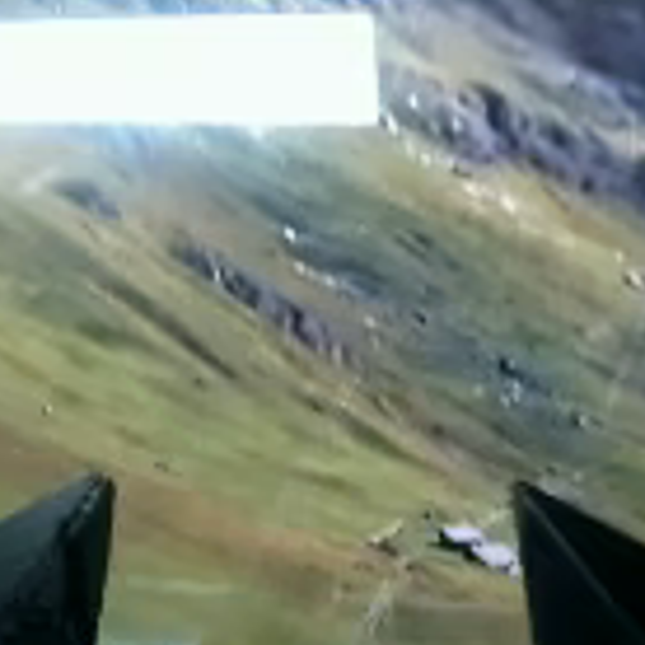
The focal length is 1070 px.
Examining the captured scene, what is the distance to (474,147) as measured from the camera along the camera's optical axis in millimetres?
284

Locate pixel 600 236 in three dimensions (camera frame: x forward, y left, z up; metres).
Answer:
(0.286, -0.073, 0.023)

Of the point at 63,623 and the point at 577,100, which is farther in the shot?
the point at 577,100

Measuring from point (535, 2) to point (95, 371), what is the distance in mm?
168

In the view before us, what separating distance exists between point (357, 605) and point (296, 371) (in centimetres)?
8.6

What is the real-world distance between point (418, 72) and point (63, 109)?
0.100 m

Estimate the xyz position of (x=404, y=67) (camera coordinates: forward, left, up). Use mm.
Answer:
(279, -21, 65)

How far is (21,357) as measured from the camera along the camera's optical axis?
1.106ft

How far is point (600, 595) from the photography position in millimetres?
153

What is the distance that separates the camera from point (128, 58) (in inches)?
11.50

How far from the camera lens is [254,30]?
28.3 centimetres

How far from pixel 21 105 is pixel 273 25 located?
7.8cm

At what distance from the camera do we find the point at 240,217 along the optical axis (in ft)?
0.997

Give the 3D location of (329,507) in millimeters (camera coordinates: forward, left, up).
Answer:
(336, -2, -58)

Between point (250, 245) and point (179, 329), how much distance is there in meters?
0.036

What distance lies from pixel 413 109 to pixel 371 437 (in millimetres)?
99

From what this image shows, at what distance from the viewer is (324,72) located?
28.4cm

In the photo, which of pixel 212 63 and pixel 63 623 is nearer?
pixel 63 623

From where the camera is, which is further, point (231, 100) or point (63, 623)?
point (231, 100)

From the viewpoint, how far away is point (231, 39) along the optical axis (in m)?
0.285

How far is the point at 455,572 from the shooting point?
336 mm
